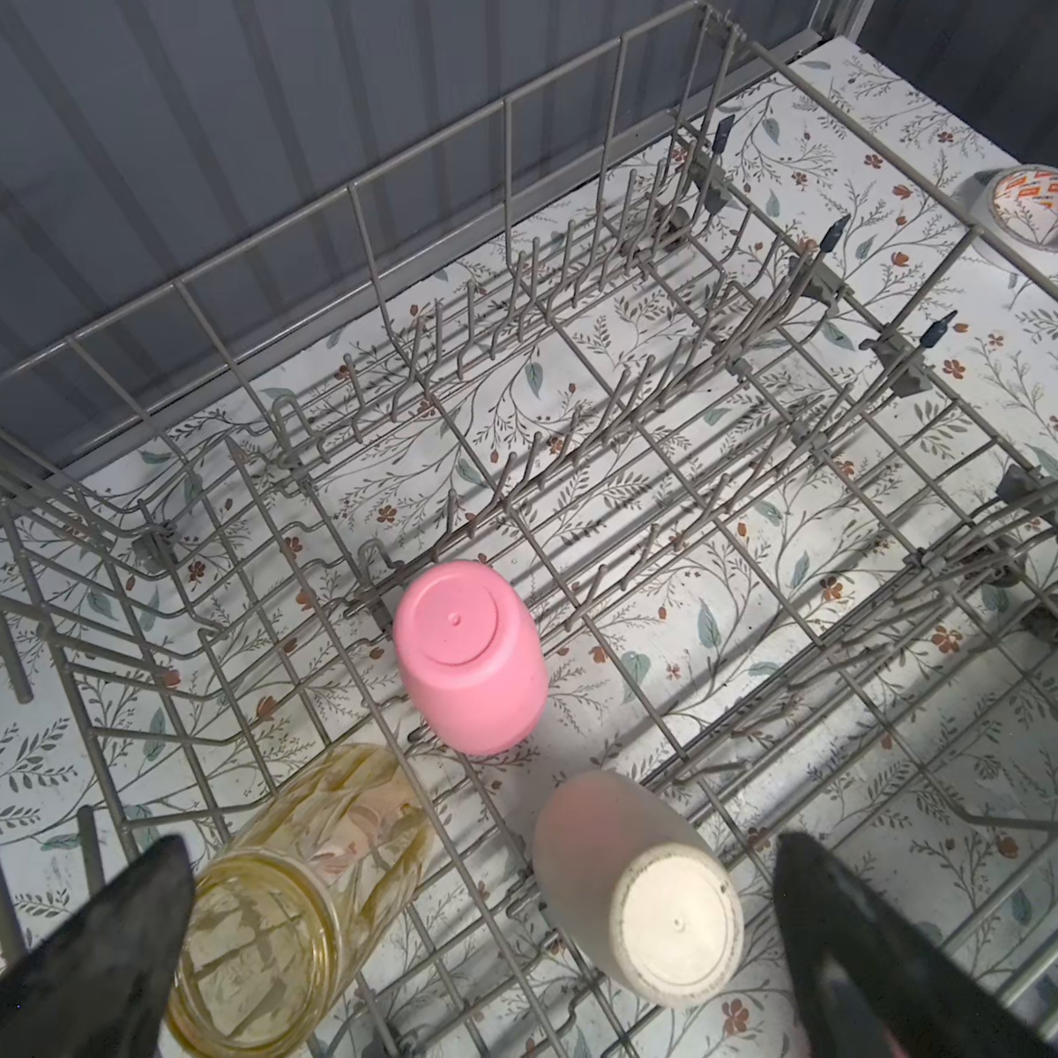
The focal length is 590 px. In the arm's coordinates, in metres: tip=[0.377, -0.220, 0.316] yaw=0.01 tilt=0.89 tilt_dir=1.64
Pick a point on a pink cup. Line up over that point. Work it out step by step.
Pink cup: at (465, 637)
Going straight down, the gripper lands at: (512, 828)
Gap right in the picture ~ -0.016 m
Gap up in the picture ~ 0.075 m
Picture right, in the arm's axes = (cos(yaw), sin(yaw)) = (cos(0.01), sin(0.01)) = (1.000, 0.010)
Picture up, in the arm's axes = (-sin(yaw), cos(yaw)) = (-0.010, 1.000)
Move = gap right * picture right + gap up * picture up = -0.016 * (1.000, 0.010) + 0.075 * (-0.010, 1.000) = (-0.017, 0.075) m
Target = tip + move = (0.377, -0.220) + (-0.017, 0.075) = (0.360, -0.145) m
Distance to move = sqrt((-0.017)**2 + 0.075**2) = 0.077 m
Lined up already (within 0.02 m)? 0.077 >= 0.02, so no
